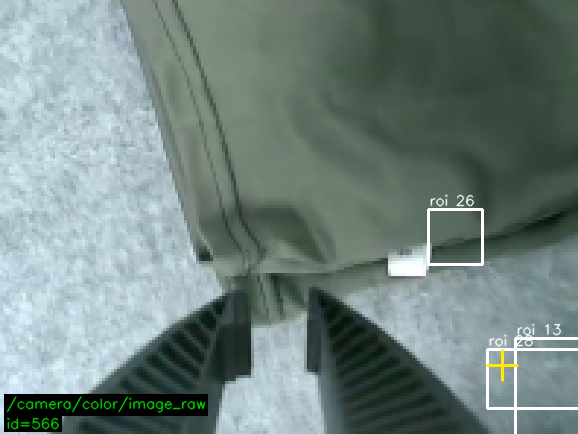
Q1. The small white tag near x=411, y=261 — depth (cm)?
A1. Roughly 22.6 centimetres from the viewpoint.

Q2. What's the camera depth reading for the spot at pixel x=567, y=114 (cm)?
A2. Around 21.4 centimetres.

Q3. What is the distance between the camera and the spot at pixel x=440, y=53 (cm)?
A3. About 21.6 centimetres.

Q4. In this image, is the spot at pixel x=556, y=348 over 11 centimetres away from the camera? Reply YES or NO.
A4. YES

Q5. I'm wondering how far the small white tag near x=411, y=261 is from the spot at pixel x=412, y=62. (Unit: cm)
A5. Just about 7.9 centimetres.

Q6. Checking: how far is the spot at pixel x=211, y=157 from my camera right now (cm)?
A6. 22.6 centimetres or so.

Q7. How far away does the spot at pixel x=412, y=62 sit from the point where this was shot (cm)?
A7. The spot at pixel x=412, y=62 sits about 21.8 centimetres away.

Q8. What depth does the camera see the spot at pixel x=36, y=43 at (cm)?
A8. Around 23.4 centimetres.

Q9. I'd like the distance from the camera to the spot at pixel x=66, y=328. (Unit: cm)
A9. Estimated at 24.7 centimetres.

